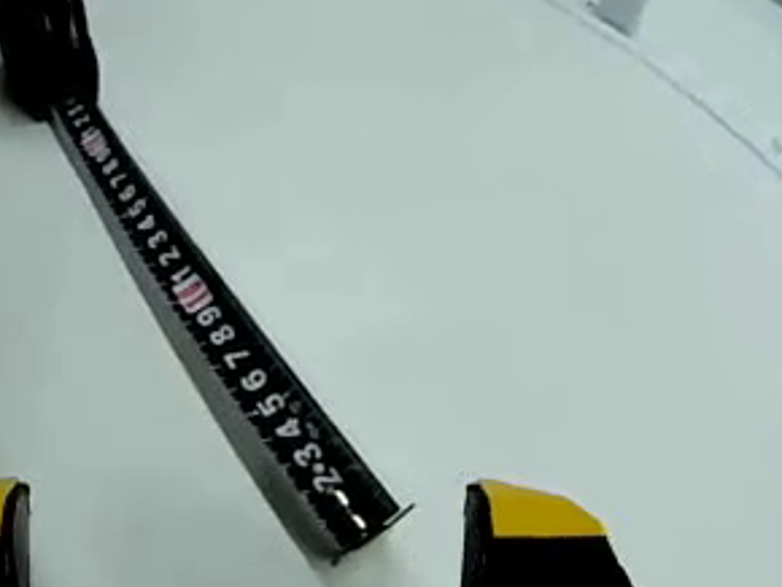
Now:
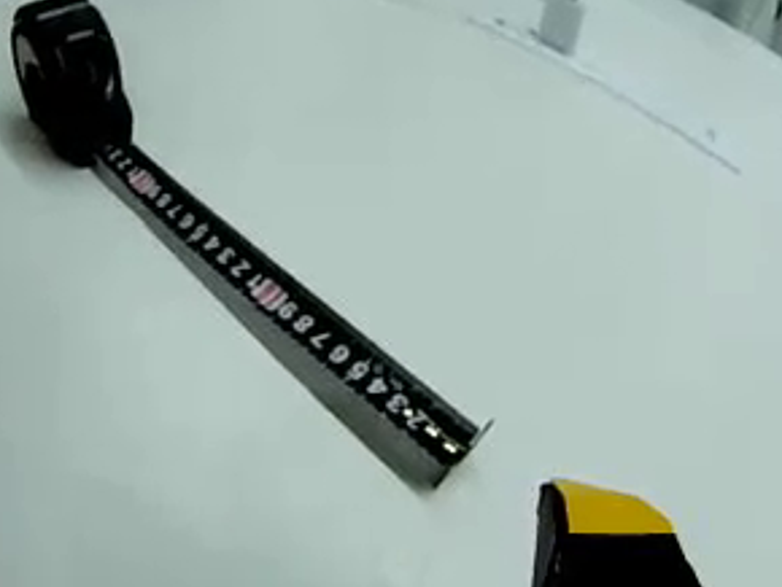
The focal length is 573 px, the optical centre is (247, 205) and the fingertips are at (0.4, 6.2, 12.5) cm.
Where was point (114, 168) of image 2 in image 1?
[70, 125]
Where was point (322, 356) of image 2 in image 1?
[232, 380]
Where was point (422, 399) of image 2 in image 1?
[338, 456]
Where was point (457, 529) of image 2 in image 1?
out of view
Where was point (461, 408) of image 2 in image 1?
[381, 481]
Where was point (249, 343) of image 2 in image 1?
[164, 348]
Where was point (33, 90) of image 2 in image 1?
[4, 35]
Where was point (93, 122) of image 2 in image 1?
[58, 72]
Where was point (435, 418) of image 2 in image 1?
[350, 483]
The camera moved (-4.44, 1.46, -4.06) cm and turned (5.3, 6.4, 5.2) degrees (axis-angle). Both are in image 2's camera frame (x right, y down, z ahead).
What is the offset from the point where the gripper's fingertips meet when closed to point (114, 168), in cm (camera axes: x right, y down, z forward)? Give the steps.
Match in image 1: (70, 125)
Lens distortion: small
With the camera's turn undone = (70, 125) rotated by (-5.3, -6.4, -5.2) degrees = (-6, 196)
Shift in x = -6 - 114 = -120 px
Pixels from centre = -6 - 247 = -253 px
Depth = (focal length * move right - pixels from centre * move ahead) / shift = (573 * (-4.44) - (-253) * (-4.06)) / (-120) = (-2544.12 - 1027.18) / (-120) = -3571.3 / (-120) = 29.8 cm
Right of the camera ≈ -7.1 cm
Down from the camera ≈ -2.0 cm
From the fingertips = (right, down, depth) - fingertips = (-7.1, -2.0, 29.8) - (0.4, 6.2, 12.5) = (-7.5, -8.2, 17.3) cm
Between the fingers? no
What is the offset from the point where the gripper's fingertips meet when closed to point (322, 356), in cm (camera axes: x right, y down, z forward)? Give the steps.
Match in image 1: (232, 380)
Lens distortion: small
With the camera's turn undone = (232, 380) rotated by (-5.3, -6.4, -5.2) degrees = (185, 445)
Shift in x = 185 - 322 = -137 px
Pixels from centre = 185 - 247 = -62 px
Depth = (focal length * move right - pixels from centre * move ahead) / shift = (573 * (-4.44) - (-62) * (-4.06)) / (-137) = (-2544.12 - 251.72) / (-137) = -2795.84 / (-137) = 20.4 cm
Right of the camera ≈ 2.7 cm
Down from the camera ≈ 5.6 cm
From the fingertips = (right, down, depth) - fingertips = (2.7, 5.6, 20.4) - (0.4, 6.2, 12.5) = (2.3, -0.6, 7.9) cm
Between the fingers? no
